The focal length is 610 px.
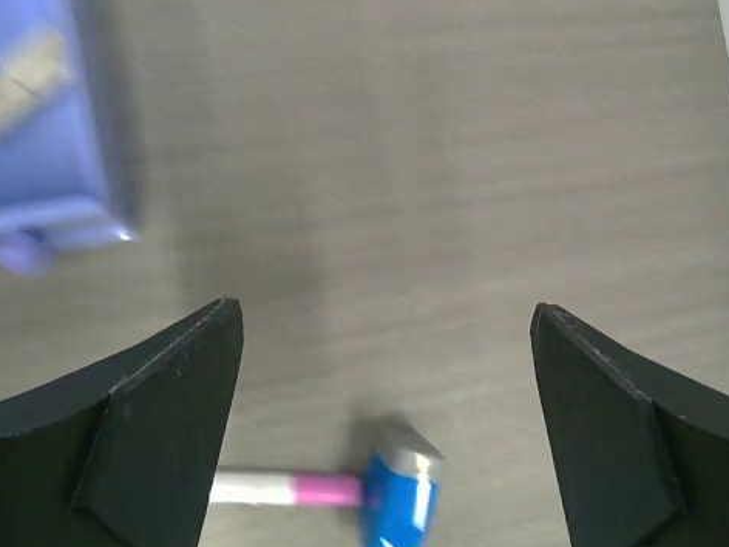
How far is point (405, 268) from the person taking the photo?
29.6cm

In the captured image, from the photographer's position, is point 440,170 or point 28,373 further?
point 440,170

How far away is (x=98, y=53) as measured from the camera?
10.87 inches

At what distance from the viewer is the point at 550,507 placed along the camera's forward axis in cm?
30.4

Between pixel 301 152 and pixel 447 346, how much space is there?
0.12m

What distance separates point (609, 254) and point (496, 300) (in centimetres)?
6.9

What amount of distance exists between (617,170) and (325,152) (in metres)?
0.16

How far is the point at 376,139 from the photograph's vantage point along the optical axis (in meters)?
0.30

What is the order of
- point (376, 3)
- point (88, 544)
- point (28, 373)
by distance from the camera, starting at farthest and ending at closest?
point (376, 3)
point (28, 373)
point (88, 544)

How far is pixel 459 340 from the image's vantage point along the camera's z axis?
0.983ft

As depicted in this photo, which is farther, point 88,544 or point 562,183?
point 562,183

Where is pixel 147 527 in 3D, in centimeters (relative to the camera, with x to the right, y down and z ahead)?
(-3.4, 3.9, 9.7)

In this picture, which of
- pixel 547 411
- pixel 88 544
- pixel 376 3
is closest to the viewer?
pixel 88 544

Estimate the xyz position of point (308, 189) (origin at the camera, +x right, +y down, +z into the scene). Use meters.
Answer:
(-0.027, -0.040, 0.290)

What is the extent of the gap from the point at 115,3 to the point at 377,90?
128mm

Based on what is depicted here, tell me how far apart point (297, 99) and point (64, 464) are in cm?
24.2

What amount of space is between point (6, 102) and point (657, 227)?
0.33 m

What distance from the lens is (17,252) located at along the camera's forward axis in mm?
228

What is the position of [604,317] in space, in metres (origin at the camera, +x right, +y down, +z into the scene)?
(0.127, 0.023, 0.314)

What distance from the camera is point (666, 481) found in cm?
7.5

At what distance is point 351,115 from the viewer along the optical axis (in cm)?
29.5

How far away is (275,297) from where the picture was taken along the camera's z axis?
0.29 m
